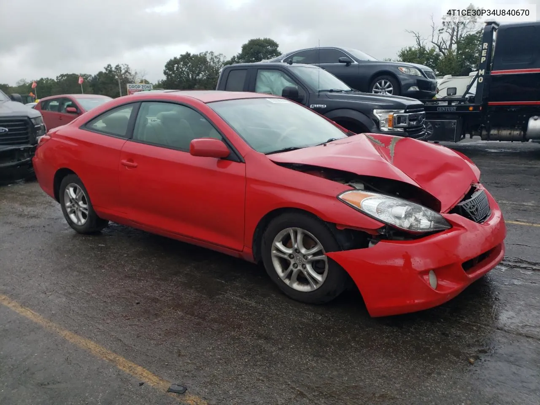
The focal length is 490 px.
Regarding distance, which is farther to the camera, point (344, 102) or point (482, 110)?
point (482, 110)

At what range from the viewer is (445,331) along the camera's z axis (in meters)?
3.08

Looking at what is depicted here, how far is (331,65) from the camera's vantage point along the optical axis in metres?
11.1

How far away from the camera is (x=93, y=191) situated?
4891mm

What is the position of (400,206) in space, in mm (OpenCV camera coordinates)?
(836, 28, 3119)

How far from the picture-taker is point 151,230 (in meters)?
4.46

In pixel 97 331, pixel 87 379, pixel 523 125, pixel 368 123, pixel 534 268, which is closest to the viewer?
pixel 87 379

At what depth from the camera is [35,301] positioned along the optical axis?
372 cm

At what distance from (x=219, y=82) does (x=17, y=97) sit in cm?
419

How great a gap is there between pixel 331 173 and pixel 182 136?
1464 millimetres

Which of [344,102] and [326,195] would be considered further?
[344,102]

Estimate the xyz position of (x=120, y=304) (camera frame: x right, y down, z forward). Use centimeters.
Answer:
(-110, 76, 362)

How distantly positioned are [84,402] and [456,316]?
233 cm

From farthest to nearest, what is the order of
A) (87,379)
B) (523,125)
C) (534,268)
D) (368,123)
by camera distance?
(523,125) > (368,123) > (534,268) > (87,379)

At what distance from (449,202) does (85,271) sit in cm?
306

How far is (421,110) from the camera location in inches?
338

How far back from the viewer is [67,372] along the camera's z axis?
110 inches

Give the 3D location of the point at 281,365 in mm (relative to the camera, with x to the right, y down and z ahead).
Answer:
(66, 932, 2785)

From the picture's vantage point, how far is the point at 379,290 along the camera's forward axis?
3.03 meters

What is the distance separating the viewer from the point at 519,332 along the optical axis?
3.02 m

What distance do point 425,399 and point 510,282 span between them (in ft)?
5.61

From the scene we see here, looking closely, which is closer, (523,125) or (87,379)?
(87,379)

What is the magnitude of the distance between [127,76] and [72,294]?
206 ft
